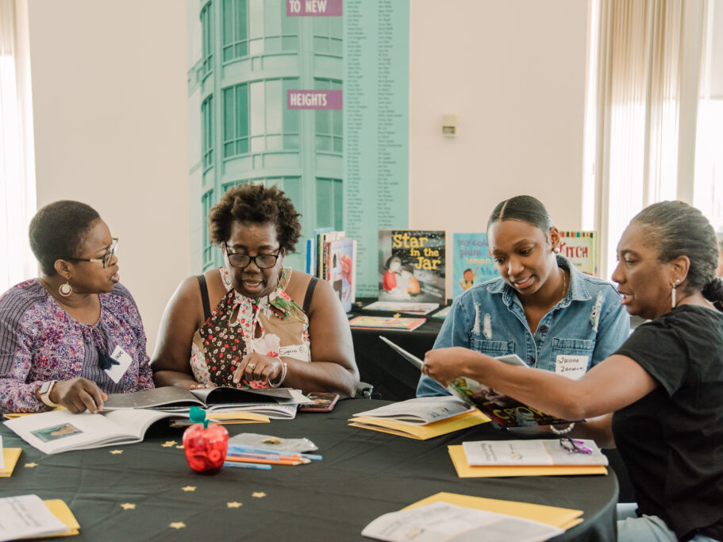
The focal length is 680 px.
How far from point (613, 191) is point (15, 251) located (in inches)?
168

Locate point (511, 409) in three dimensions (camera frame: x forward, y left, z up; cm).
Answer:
(162, -35, -33)

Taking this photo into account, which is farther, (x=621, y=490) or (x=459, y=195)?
(x=459, y=195)

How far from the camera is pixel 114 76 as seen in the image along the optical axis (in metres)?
4.13

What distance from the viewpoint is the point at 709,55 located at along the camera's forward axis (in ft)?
14.8

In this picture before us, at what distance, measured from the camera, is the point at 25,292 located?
7.04ft

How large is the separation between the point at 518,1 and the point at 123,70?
7.69 feet

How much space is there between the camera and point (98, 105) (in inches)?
164

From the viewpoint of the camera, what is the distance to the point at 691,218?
165 centimetres

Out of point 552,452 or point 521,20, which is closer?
point 552,452

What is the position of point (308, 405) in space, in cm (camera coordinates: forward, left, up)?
(197, 15, -39)

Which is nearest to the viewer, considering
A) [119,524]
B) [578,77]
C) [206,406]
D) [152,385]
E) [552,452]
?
[119,524]

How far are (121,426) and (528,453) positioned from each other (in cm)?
99

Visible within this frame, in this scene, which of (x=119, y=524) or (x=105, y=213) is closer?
(x=119, y=524)

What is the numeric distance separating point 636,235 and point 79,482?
139 centimetres

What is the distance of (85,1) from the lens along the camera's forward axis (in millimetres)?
4080

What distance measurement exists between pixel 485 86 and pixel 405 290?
1.22 metres

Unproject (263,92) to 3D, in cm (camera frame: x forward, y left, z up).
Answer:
(400, 57, 105)

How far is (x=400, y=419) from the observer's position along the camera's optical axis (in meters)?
1.80

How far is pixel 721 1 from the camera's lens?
4.51 meters

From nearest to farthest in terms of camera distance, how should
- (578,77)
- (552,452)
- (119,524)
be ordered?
(119,524) → (552,452) → (578,77)

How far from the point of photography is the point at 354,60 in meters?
3.86

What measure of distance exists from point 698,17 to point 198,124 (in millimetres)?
3244
